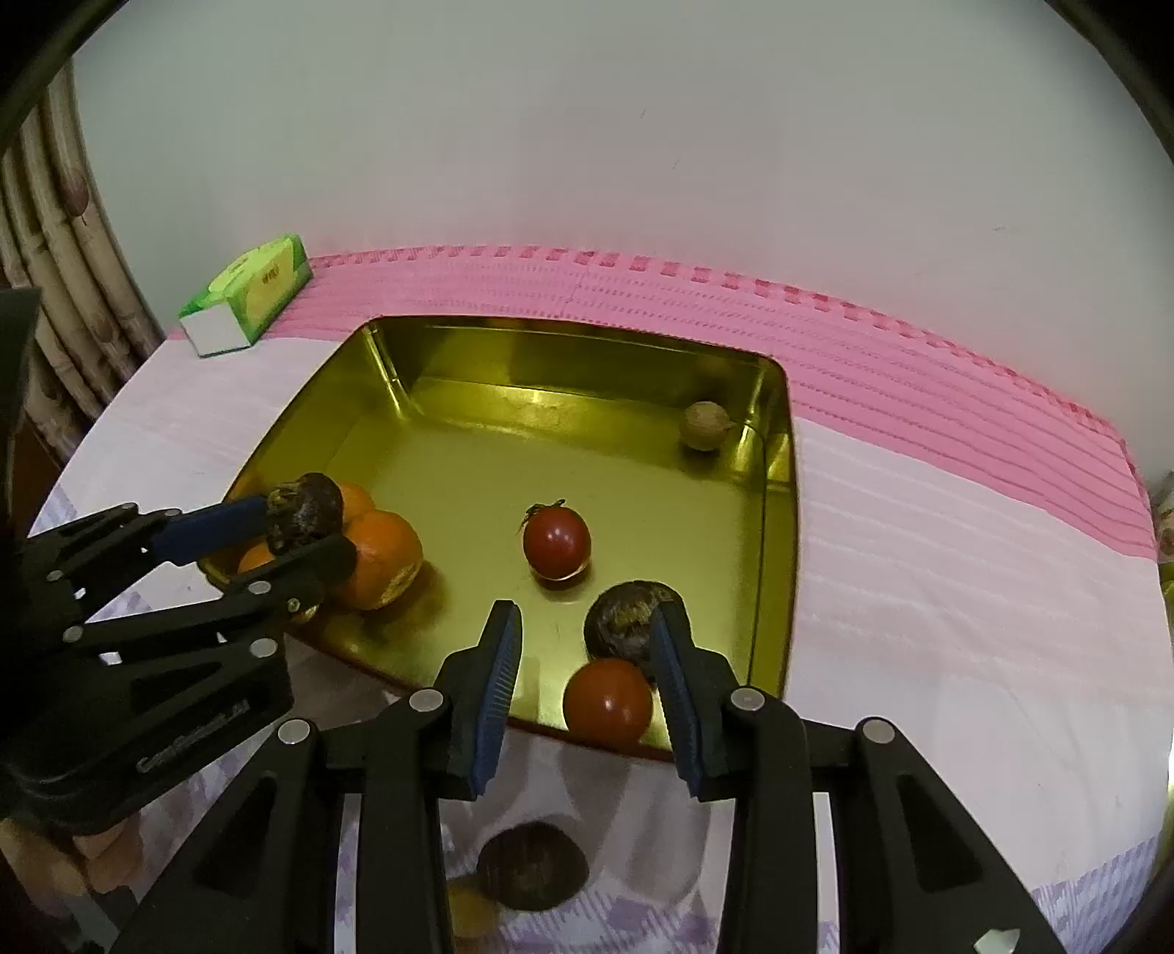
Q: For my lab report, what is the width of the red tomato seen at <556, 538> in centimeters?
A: 2.6 cm
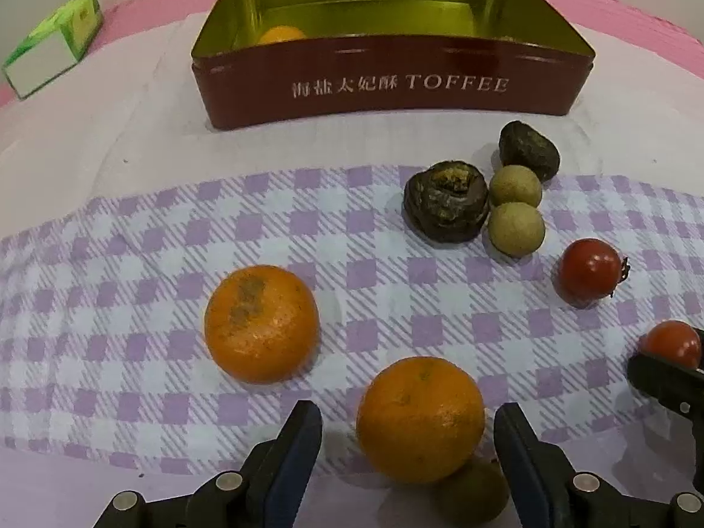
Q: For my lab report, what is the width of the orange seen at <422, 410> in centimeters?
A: 3.8 cm
